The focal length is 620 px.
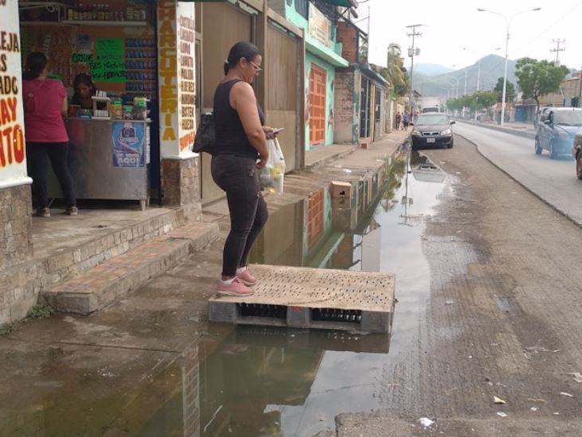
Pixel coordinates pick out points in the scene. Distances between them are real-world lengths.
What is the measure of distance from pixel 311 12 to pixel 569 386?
1943 cm

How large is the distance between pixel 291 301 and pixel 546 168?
15.5 metres

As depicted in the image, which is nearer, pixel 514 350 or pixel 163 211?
pixel 514 350

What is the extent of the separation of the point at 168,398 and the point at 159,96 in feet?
15.8

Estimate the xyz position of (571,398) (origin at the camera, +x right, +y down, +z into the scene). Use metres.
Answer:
(1.65, 1.06, 3.71)

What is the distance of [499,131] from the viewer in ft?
179

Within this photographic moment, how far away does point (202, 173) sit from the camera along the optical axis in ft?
32.2

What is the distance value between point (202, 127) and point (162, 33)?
306 centimetres

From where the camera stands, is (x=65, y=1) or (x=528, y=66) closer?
(x=65, y=1)

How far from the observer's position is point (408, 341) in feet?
15.3

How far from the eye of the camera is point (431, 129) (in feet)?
87.8

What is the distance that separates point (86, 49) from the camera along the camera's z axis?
7800 millimetres

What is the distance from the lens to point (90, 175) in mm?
7262

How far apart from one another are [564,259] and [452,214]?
3.33 m

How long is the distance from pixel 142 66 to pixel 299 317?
446cm

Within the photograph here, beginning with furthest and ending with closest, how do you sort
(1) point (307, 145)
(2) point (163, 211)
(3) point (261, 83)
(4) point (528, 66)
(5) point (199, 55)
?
(4) point (528, 66)
(1) point (307, 145)
(3) point (261, 83)
(5) point (199, 55)
(2) point (163, 211)

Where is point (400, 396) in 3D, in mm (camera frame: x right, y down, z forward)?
(653, 1059, 3722)

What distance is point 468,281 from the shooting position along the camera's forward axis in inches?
251

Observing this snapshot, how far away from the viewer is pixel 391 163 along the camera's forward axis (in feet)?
71.0

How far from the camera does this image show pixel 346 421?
11.1 feet

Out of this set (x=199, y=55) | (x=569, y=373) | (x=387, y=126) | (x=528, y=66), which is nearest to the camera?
(x=569, y=373)

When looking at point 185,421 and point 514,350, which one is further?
point 514,350

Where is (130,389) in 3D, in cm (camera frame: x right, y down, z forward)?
(-95, 102, 365)
